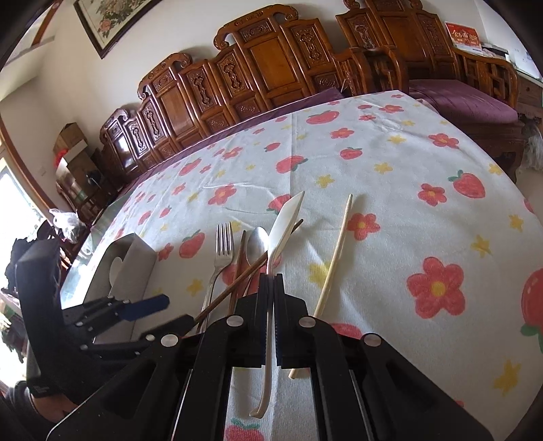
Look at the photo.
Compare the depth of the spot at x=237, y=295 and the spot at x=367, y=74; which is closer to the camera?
the spot at x=237, y=295

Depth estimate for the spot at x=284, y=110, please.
927 mm

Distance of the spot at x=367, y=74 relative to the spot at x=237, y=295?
658 mm

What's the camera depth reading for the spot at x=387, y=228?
180 mm

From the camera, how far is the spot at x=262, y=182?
321 mm

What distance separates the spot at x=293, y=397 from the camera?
117 mm

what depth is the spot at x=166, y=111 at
1160 mm

